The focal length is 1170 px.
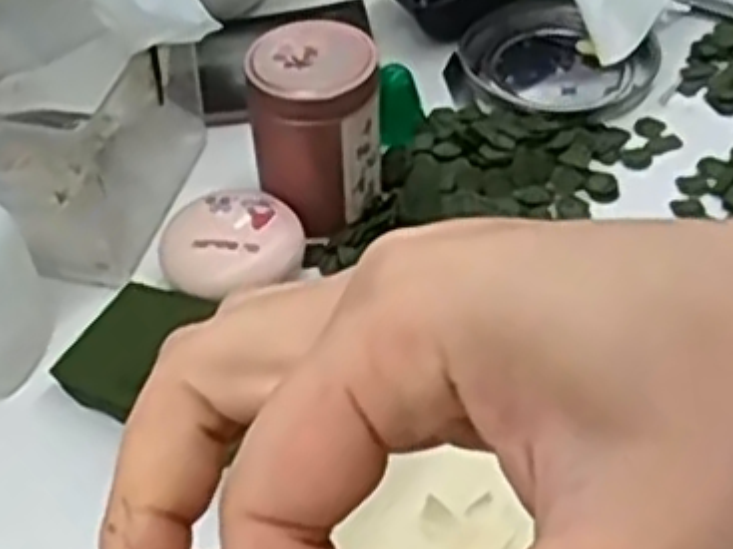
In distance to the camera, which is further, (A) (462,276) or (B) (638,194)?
(B) (638,194)

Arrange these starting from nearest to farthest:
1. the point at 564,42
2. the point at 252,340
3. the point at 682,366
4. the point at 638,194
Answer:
the point at 682,366 < the point at 252,340 < the point at 638,194 < the point at 564,42

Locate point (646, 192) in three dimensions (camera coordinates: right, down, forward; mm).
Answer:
(103, -30, 436)

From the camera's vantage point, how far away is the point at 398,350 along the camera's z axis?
0.164 m

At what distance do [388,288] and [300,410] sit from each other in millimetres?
22

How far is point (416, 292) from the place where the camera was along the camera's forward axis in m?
0.165

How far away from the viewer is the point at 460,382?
163 millimetres

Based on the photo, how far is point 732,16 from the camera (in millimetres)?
506

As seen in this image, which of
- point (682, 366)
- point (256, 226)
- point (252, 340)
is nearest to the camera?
point (682, 366)

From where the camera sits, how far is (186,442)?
0.197 meters

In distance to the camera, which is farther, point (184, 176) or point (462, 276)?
point (184, 176)

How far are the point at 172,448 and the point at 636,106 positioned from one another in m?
0.320

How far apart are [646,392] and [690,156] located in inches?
12.34

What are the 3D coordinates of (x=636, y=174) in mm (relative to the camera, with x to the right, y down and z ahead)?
(101, -37, 443)

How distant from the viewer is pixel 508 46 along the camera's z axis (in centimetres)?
50.4

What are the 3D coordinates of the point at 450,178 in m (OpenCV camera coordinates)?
(0.031, -0.035, 0.432)

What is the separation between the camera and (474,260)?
0.163 meters

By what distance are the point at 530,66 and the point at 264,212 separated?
0.156 m

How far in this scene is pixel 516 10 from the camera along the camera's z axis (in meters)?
0.513

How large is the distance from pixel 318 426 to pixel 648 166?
30.7cm

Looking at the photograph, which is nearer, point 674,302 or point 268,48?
point 674,302

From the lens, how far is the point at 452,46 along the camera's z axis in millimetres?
502

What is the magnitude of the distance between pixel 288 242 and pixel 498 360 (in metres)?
0.246
